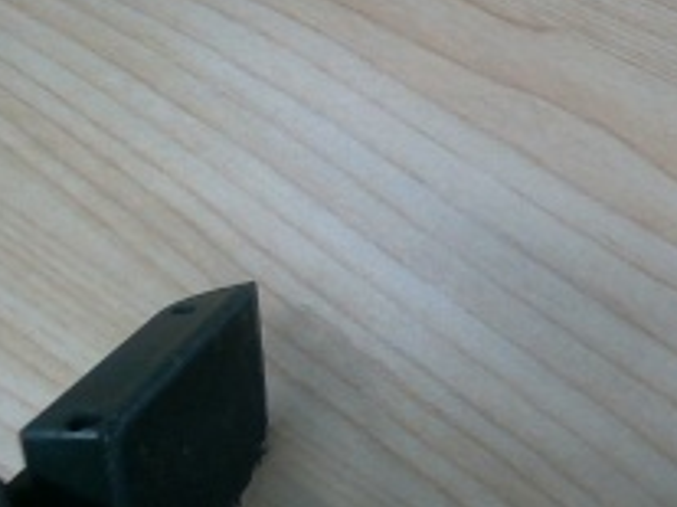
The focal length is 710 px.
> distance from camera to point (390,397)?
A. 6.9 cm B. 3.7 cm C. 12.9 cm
C. 12.9 cm
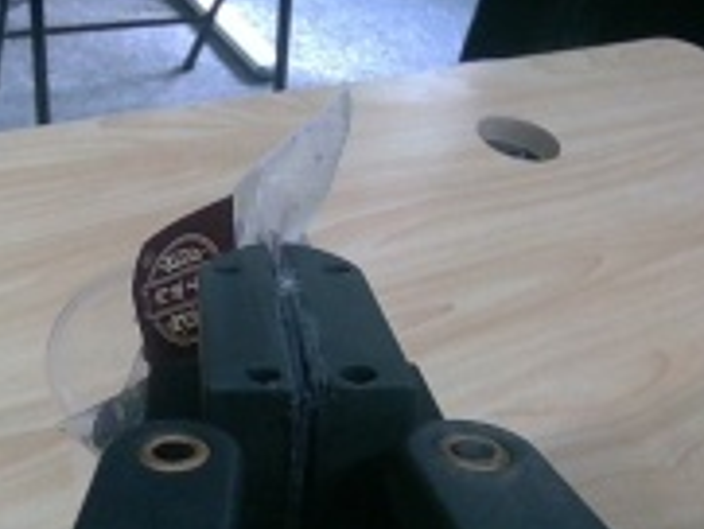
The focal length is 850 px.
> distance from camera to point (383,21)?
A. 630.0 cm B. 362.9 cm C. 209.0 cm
C. 209.0 cm
